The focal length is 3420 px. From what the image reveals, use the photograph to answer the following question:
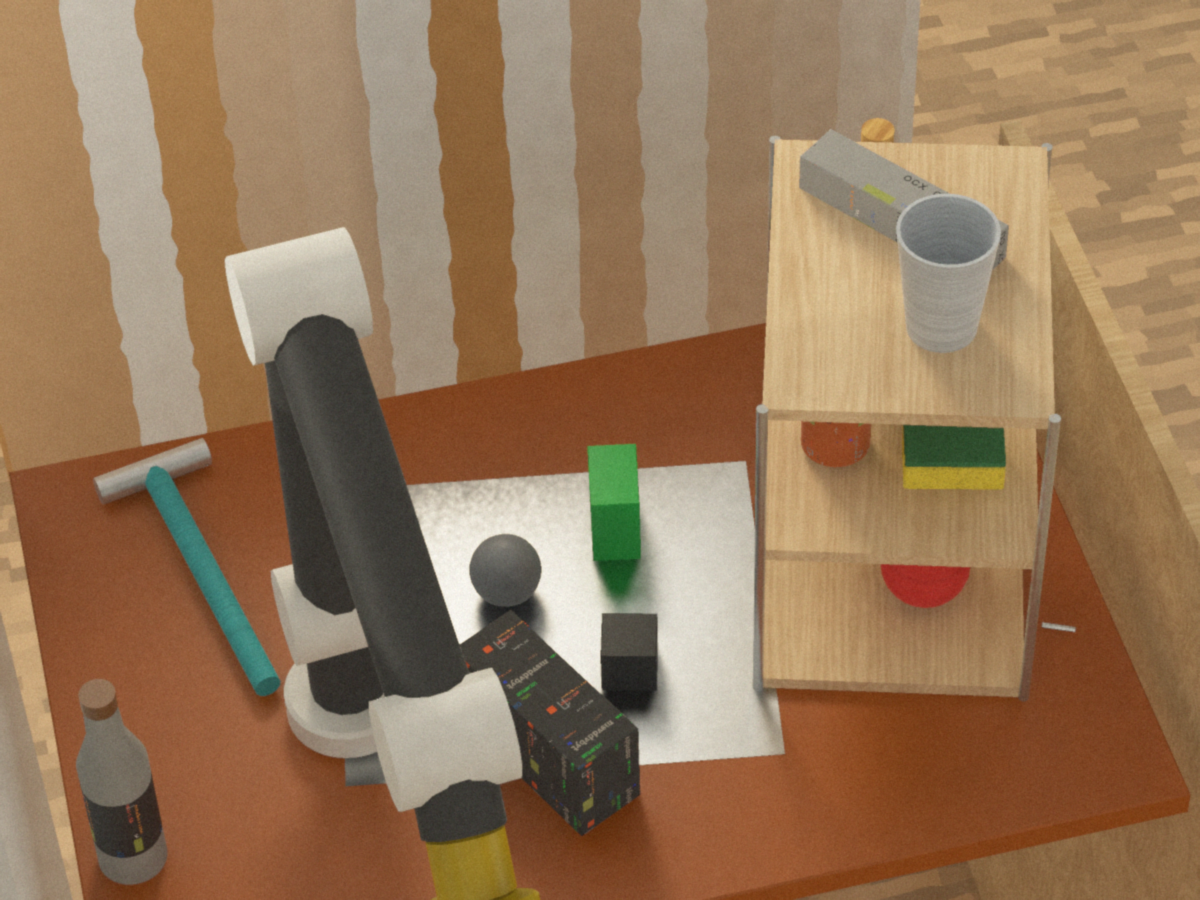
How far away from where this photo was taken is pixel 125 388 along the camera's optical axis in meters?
3.514

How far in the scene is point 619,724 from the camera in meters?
2.922

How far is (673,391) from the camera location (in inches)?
130.23

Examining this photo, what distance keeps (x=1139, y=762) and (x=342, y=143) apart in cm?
98.2

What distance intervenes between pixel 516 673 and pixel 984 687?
423mm

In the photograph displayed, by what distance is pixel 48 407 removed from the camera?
3507 millimetres

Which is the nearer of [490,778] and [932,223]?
[490,778]

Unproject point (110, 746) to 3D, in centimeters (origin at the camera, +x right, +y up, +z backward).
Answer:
(-40.3, -24.4, -282.1)

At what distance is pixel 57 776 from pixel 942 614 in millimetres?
1432

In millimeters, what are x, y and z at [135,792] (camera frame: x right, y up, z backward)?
(-388, -286, -2856)

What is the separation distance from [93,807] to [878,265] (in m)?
0.802

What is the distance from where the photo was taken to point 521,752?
297.5 cm

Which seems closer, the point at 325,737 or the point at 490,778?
the point at 490,778

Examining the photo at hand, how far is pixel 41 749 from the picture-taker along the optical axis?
4158mm

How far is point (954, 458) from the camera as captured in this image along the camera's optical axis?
2.939 metres

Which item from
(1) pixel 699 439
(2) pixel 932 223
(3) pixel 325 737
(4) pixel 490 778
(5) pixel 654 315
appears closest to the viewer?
(4) pixel 490 778

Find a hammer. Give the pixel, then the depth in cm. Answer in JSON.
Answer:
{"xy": [193, 548], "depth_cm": 315.9}

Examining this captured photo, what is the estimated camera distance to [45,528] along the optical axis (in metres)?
3.213

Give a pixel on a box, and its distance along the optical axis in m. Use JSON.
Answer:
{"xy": [614, 502], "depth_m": 3.111}
